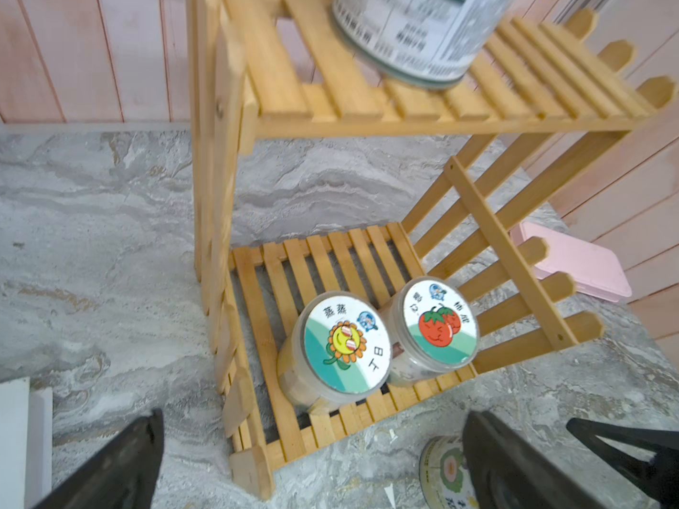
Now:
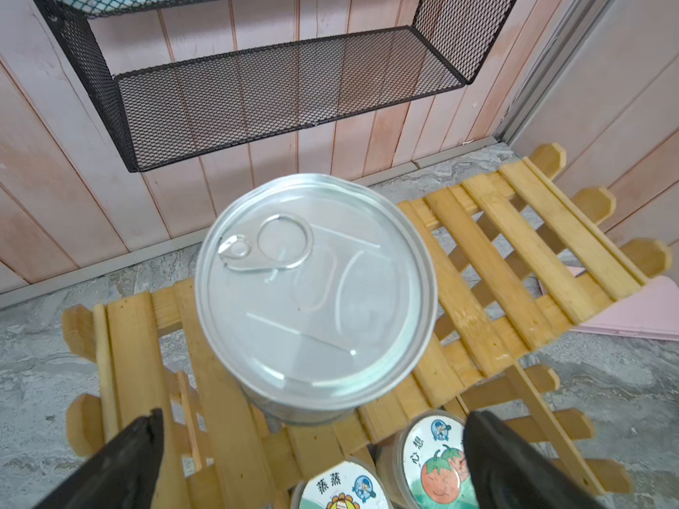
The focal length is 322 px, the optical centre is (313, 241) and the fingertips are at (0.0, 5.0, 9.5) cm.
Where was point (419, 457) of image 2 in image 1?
[418, 308]
